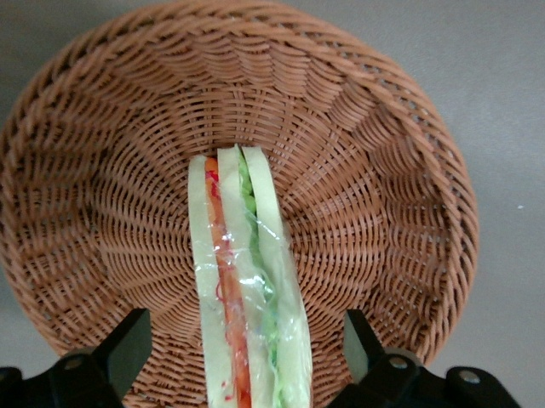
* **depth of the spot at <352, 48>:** 15.3 cm
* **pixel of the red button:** No red button in view
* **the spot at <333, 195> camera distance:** 21.9 cm
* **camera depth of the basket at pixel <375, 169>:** 21.6 cm
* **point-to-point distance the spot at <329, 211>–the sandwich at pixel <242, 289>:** 8.8 cm
